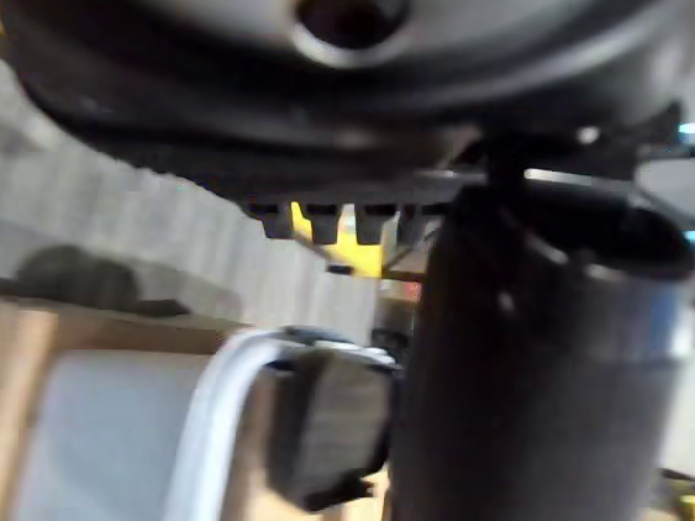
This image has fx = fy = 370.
Can you estimate how far point (9, 208) is from point (293, 14) in m? Answer in JSON. Answer: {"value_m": 0.774}
farther from camera: point (10, 464) than point (516, 57)? Answer in JSON. Answer: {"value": true}
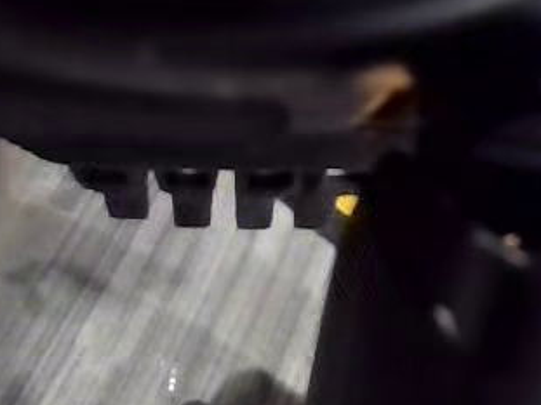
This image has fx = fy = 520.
Can you estimate how far point (246, 320) is from point (260, 92) in m? Answer in JSON. Answer: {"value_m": 0.798}
farther from camera: point (129, 251) than point (260, 92)? Answer in JSON. Answer: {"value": true}
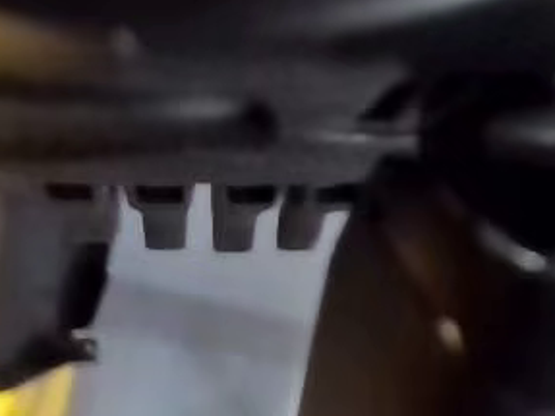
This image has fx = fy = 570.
Can you estimate how far point (343, 190) is from point (246, 157) in m? Answer in JSON. Answer: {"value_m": 0.044}
farther from camera: point (343, 190) than point (234, 159)? Answer in JSON. Answer: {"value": true}
